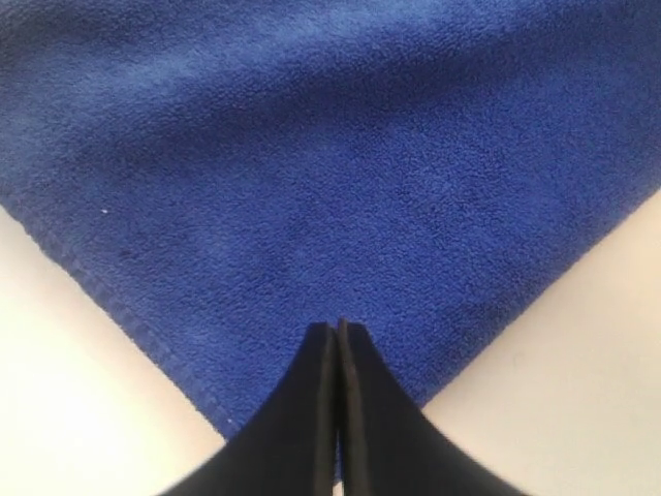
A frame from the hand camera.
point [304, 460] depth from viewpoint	66 mm
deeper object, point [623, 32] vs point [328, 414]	point [623, 32]
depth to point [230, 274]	155 mm
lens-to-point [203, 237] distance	155 mm
